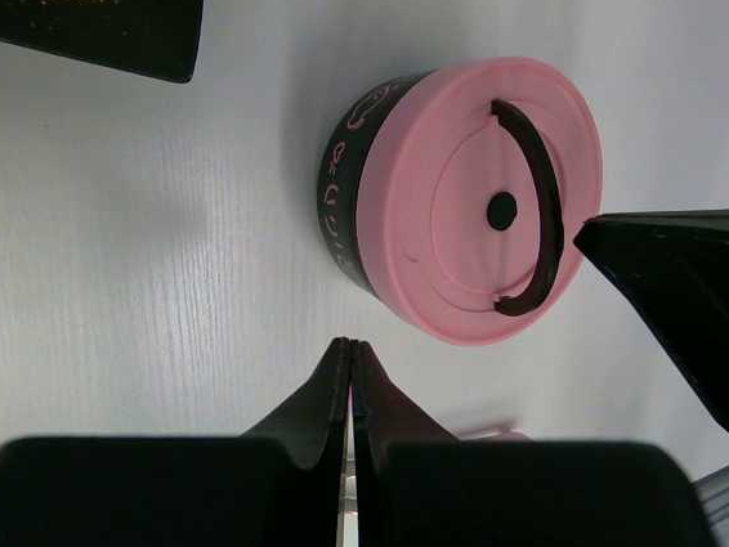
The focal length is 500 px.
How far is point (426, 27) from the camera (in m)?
0.25
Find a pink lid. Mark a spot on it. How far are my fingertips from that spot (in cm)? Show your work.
Where the fingertips would meet: at (353, 352), depth ≈ 14.9 cm
Pink lid: at (439, 264), depth ≈ 20.6 cm
Ahead = object depth - fingertip depth = 20.6 - 14.9 = 5.7 cm
Right of the fingertips ≈ 3.5 cm
Down from the fingertips ≈ -2.9 cm
Straight-line distance = √(ahead² + right² + down²) = √(5.7² + 3.5² + (-2.9)²) = 7.3 cm
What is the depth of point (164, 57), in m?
0.18
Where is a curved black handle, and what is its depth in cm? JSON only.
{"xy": [514, 121], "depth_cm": 19.6}
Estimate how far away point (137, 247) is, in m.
0.22
